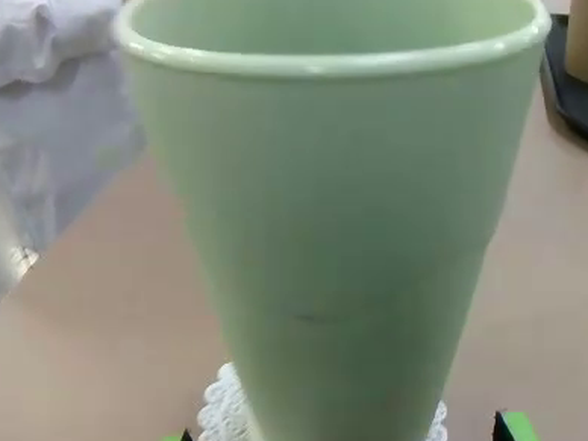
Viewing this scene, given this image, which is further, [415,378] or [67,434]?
[67,434]

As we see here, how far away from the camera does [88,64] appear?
52.5 centimetres

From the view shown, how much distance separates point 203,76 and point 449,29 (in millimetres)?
80

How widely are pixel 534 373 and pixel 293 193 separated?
17.7cm

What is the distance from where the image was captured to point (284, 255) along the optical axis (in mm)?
97

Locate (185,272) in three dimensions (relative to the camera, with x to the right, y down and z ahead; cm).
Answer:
(-5.7, 2.6, 28.1)

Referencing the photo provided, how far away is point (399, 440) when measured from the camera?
15.3cm

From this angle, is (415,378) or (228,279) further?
(415,378)

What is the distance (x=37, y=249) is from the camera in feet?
2.128

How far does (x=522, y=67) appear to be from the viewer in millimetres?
84

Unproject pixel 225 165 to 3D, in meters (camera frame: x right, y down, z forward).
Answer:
(-0.011, -0.009, 0.087)

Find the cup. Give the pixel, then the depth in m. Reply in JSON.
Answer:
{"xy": [332, 197], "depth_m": 0.086}

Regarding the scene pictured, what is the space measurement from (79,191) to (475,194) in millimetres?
575

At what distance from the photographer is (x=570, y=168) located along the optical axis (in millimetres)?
341

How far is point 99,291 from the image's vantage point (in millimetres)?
274

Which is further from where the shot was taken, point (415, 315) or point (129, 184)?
point (129, 184)

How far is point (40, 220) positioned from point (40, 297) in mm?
380

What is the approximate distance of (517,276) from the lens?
0.261 metres
